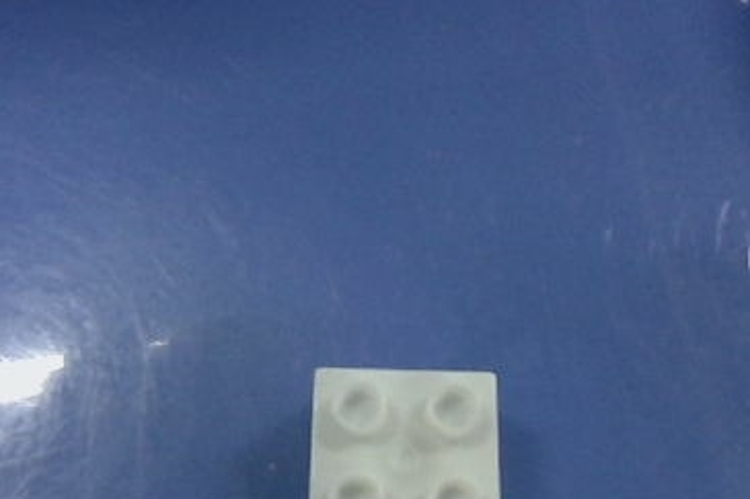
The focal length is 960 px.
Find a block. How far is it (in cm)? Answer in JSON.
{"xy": [403, 442], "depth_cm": 16.3}
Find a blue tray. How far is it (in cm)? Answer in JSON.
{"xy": [101, 138], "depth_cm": 20.7}
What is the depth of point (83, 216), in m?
0.200
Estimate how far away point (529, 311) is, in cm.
19.4
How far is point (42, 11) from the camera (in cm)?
21.9
